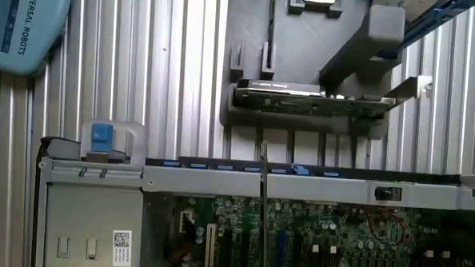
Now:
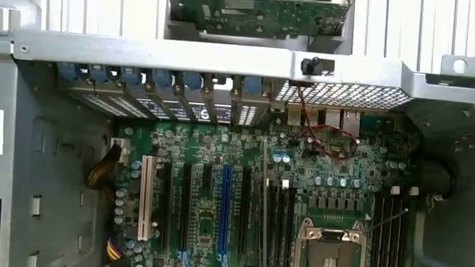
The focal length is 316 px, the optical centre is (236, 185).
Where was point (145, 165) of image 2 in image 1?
[209, 233]
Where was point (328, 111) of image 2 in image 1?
hidden
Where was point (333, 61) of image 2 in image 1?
[400, 189]
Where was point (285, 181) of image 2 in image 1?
[333, 248]
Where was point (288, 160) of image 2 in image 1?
[334, 227]
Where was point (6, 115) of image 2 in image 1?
[134, 234]
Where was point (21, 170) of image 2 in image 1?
out of view
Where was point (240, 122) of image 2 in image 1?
hidden
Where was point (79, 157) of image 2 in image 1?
[162, 238]
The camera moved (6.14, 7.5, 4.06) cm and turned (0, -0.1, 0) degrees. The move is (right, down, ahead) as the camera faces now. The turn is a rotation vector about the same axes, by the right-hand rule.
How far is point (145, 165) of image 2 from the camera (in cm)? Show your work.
In image 1: (209, 233)
Lens distortion: small
Without the rotation = (209, 233) rotated by (0, 0.1, 0) degrees = (210, 233)
Parallax in y = 233 - 165 = 68 px
Pixels from centre = 233 - 185 = 48 px
Depth = (focal length * move down - pixels from centre * move ahead) / parallax = (316 * 7.5 - 48 * 4.06) / 68 = (2370 - 194.88) / 68 = 2175.12 / 68 = 32.0 cm
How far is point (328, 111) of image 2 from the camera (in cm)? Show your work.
In image 1: hidden, so can't triangulate
Estimated depth: about 30.9 cm
